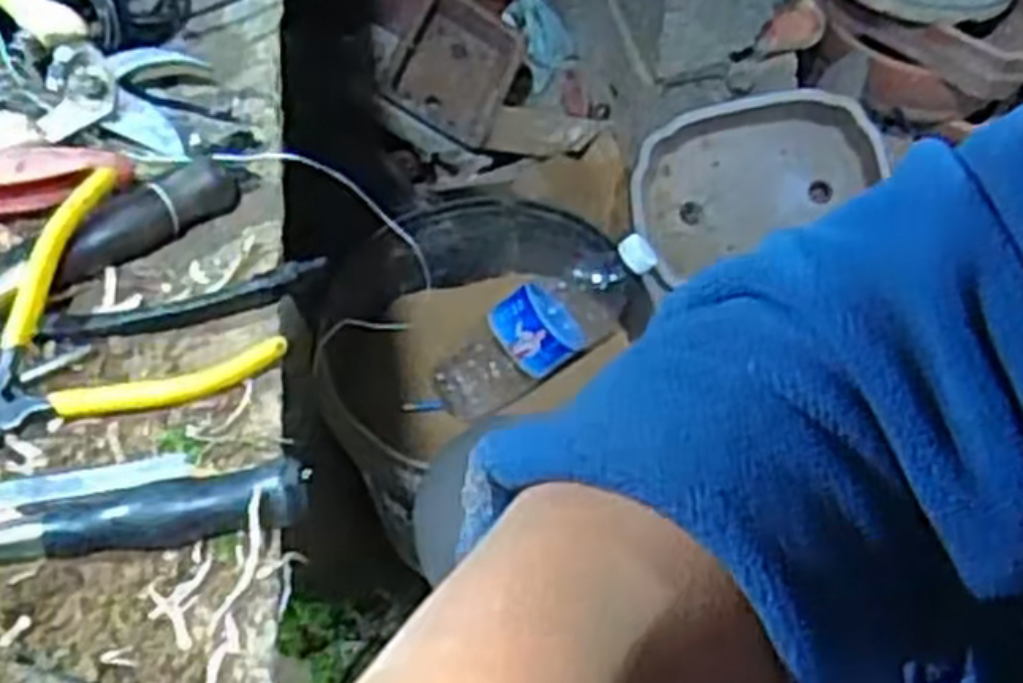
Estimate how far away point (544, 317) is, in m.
0.913
